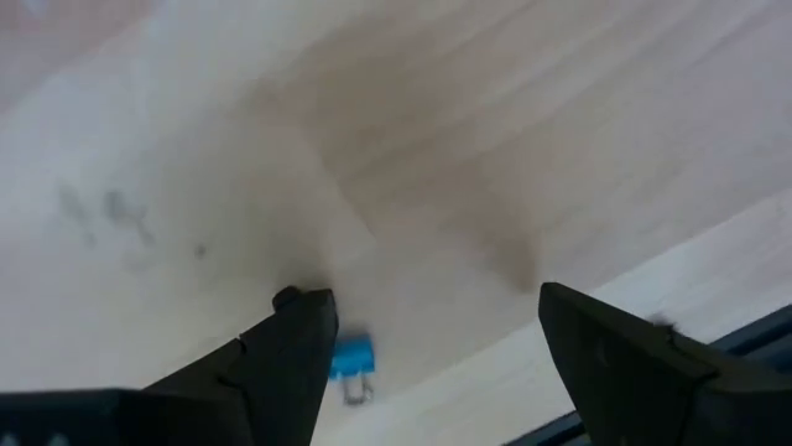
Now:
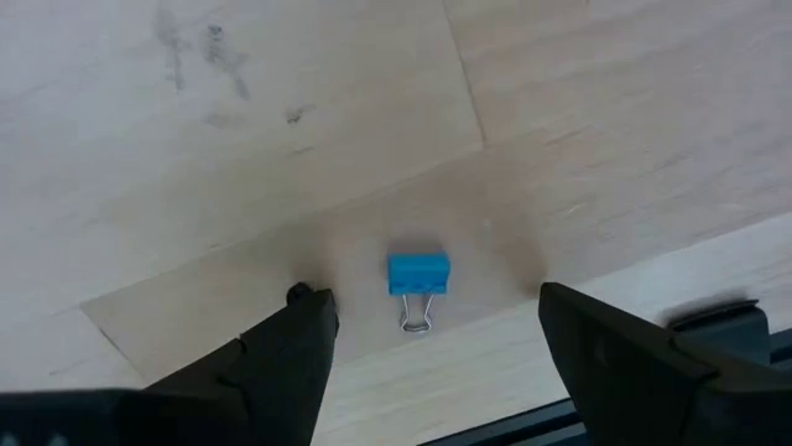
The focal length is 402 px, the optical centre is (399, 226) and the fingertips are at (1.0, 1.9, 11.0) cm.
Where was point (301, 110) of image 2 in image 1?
[205, 243]
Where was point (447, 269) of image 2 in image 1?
[371, 356]
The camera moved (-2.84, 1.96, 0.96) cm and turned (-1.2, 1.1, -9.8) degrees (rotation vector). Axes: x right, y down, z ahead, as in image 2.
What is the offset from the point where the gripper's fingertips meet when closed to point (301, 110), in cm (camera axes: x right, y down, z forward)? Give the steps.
Same point in image 1: (205, 243)
Lens distortion: small
Without the rotation = (205, 243) rotated by (1.2, -1.1, 9.8) degrees = (196, 200)
Parallax in x = 196 - 301 = -105 px
Pixels from centre = 196 - 399 = -203 px
Depth = (focal length * move right - pixels from centre * move ahead) / parallax = (402 * (-2.84) - (-203) * 0.96) / (-105) = (-1141.68 - (-194.88)) / (-105) = -946.8 / (-105) = 9.0 cm
Right of the camera = (x - centre x) * depth / focal length = (301 - 399) * 9.0 / 402 = -2.2 cm
Down from the camera = (y - centre y) * depth / focal length = (110 - 226) * 9.0 / 402 = -2.6 cm
Offset = (right, down, depth) - fingertips = (-2.2, -2.6, 9.0) - (1.0, 1.9, 11.0) = (-3.2, -4.5, -2.0) cm
Is that point where the fingertips would close? no
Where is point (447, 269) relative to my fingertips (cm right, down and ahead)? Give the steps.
Same point in image 1: (371, 356)
Lens distortion: small
Without the rotation = (371, 356) rotated by (1.2, -1.1, 9.8) degrees = (343, 340)
Parallax in x = 343 - 447 = -104 px
Pixels from centre = 343 - 399 = -56 px
Depth = (focal length * move right - pixels from centre * move ahead) / parallax = (402 * (-2.84) - (-56) * 0.96) / (-104) = (-1141.68 - (-53.76)) / (-104) = -1087.92 / (-104) = 10.5 cm
Right of the camera = (x - centre x) * depth / focal length = (447 - 399) * 10.5 / 402 = 1.3 cm
Down from the camera = (y - centre y) * depth / focal length = (269 - 226) * 10.5 / 402 = 1.1 cm
Offset = (right, down, depth) - fingertips = (1.3, 1.1, 10.5) - (1.0, 1.9, 11.0) = (0.3, -0.8, -0.5) cm
Is that point where the fingertips would close? yes
